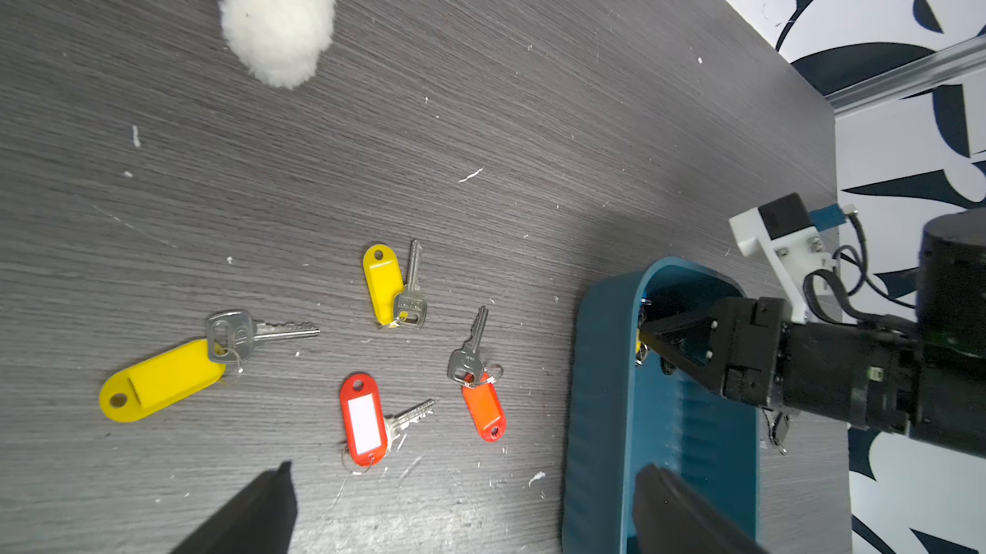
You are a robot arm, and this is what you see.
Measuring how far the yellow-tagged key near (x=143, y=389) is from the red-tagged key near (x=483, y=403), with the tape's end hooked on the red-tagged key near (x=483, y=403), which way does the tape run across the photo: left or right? left
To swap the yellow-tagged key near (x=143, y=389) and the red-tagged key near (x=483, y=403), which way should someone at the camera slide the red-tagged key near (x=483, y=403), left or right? left
